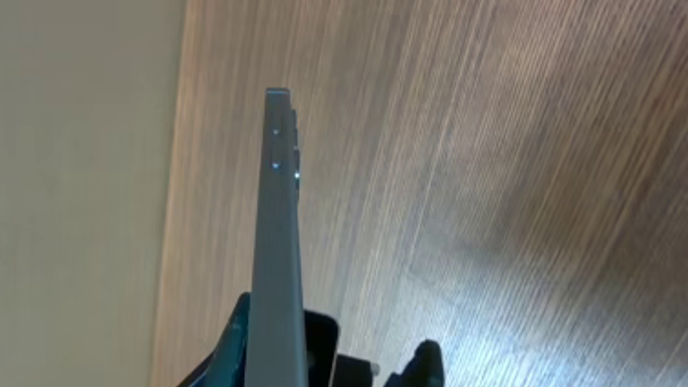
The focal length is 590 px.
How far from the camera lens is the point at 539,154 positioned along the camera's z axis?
33.2cm

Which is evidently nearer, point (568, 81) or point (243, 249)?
point (568, 81)

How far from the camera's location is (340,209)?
0.44 meters

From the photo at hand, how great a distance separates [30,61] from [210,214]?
203 millimetres

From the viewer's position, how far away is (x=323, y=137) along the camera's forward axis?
0.44 meters

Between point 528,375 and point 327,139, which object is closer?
point 528,375

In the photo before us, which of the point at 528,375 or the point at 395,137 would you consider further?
the point at 395,137

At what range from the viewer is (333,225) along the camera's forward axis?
0.44 m

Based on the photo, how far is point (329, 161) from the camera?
1.431 ft

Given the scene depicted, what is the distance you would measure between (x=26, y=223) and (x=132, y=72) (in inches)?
6.49

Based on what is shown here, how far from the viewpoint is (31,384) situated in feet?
1.88

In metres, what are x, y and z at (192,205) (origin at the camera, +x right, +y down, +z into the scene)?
(-0.149, 0.012, 0.570)

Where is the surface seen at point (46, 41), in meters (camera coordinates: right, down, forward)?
(-0.233, -0.120, 0.446)

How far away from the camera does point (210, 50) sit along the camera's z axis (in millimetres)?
507

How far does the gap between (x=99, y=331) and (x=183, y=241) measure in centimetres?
14.4

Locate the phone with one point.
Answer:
(276,247)

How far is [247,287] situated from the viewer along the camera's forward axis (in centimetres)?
53.2

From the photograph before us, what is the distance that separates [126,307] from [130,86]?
25.3 centimetres
